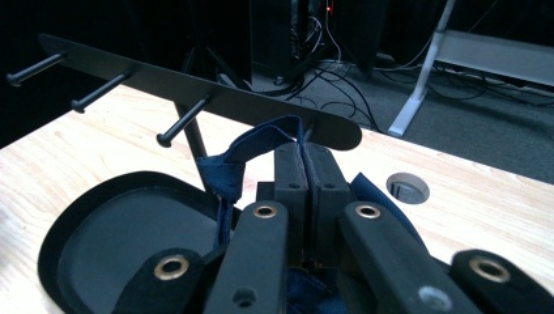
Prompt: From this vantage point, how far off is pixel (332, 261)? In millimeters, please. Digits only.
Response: 83

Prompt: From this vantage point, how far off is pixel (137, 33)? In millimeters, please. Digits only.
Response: 1201

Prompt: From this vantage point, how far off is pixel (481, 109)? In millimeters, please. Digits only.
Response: 1500

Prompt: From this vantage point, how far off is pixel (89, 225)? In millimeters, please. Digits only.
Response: 323

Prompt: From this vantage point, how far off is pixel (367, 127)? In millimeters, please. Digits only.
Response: 1441

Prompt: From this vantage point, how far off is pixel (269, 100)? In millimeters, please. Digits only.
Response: 148

